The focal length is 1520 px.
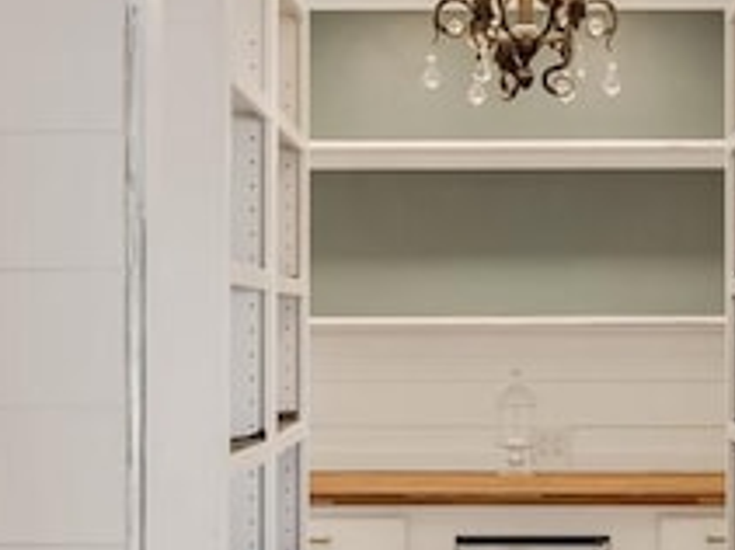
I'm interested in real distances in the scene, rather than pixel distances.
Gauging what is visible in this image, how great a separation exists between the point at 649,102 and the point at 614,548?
1570 millimetres

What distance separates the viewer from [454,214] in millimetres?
5159

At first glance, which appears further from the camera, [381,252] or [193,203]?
[381,252]

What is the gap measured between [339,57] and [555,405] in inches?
53.8

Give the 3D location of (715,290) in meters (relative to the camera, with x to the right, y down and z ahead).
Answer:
(1.17, 0.05, 5.04)

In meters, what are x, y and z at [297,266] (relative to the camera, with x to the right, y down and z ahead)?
(-0.16, -0.02, 3.67)

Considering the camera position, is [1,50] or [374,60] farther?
[374,60]

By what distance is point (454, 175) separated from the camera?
5159 mm

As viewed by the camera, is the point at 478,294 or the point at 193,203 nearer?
the point at 193,203

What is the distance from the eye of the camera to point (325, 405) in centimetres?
517

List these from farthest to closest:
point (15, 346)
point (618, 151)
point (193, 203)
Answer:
point (618, 151) → point (193, 203) → point (15, 346)

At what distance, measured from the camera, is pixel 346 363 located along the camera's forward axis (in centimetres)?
518

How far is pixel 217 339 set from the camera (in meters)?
2.61

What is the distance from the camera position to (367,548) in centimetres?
441

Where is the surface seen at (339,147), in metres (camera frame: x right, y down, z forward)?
(-0.08, -0.39, 4.81)

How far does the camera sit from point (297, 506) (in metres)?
3.56

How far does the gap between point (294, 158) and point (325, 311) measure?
5.20ft

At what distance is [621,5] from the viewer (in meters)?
5.01

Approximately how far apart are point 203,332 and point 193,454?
21cm

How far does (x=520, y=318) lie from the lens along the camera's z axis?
505 cm

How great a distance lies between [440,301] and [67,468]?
324 cm

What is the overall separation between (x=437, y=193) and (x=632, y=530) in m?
1.41

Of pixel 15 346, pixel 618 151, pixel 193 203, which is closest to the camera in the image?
pixel 15 346
